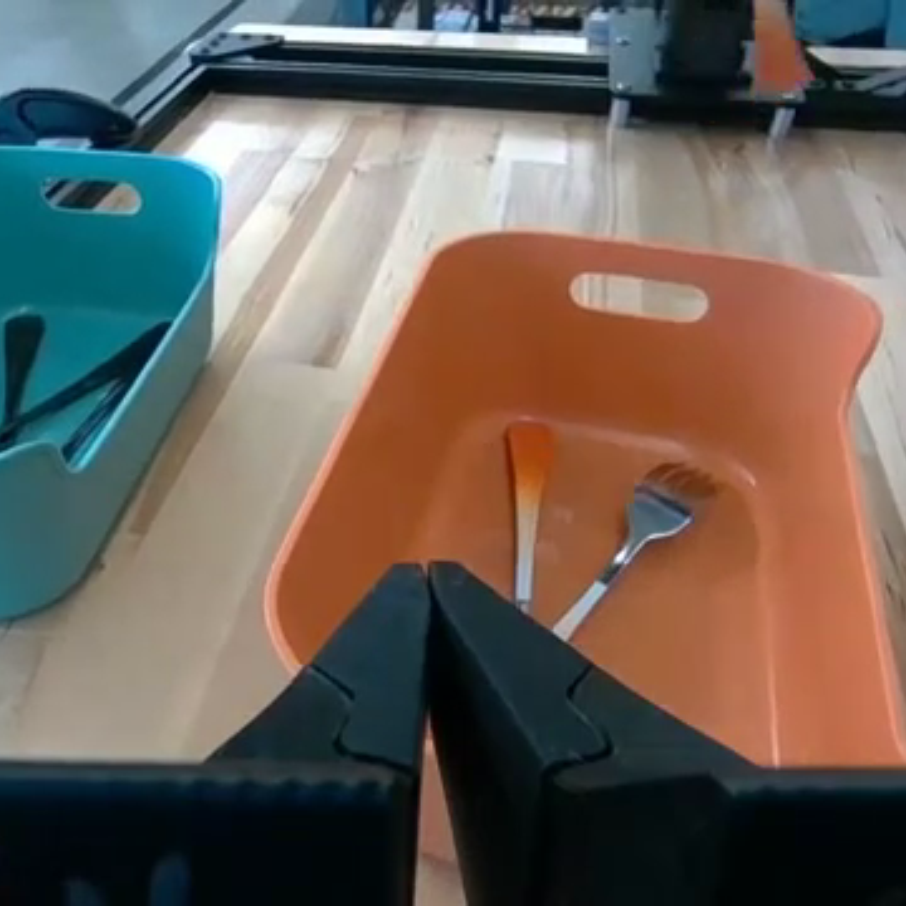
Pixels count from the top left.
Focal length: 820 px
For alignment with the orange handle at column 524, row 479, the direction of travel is right.
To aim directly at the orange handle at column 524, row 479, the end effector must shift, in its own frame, down.
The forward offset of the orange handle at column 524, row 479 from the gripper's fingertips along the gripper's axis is 183 millimeters.
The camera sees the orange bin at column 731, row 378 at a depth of 296 millimeters.
